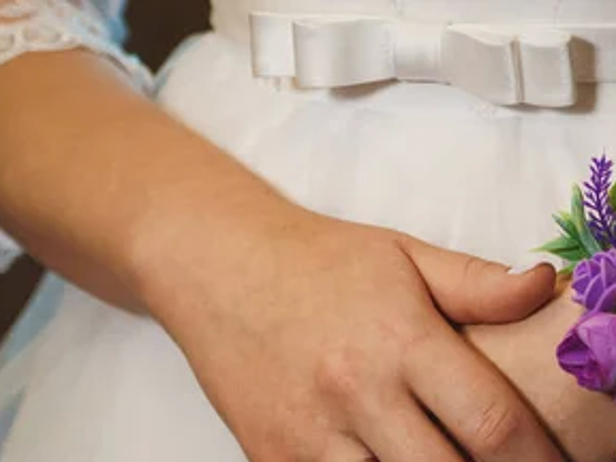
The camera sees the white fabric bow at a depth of 67.5 centimetres.
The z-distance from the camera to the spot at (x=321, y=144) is 70.3 centimetres.
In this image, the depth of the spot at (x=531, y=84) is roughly 66.3 centimetres.
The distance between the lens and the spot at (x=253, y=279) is 63.8 centimetres.
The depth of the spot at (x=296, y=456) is 62.6 centimetres.
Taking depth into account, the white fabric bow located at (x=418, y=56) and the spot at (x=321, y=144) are 5.8 centimetres apart.
